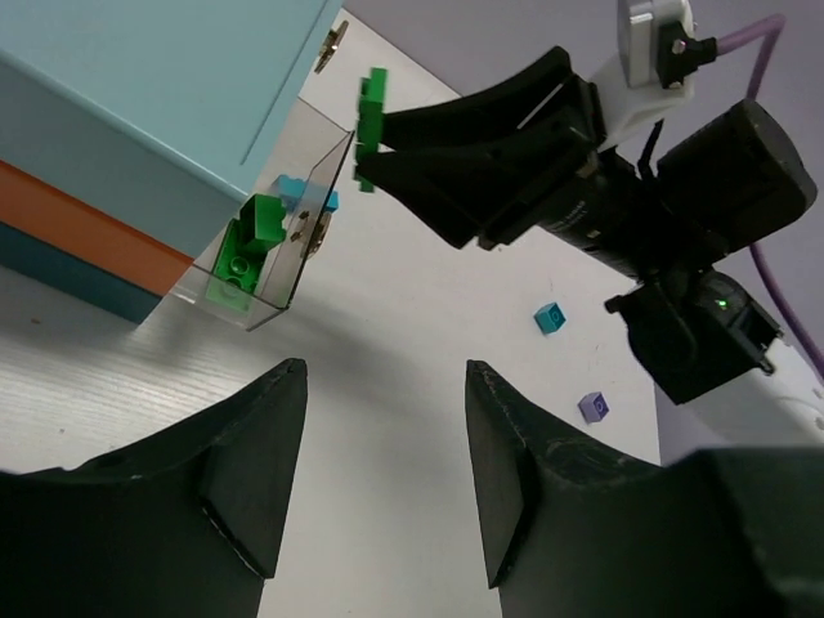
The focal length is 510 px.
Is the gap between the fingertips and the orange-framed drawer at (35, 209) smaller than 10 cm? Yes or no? no
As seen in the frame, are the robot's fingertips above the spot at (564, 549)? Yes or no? yes
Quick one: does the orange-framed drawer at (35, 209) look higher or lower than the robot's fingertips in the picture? higher
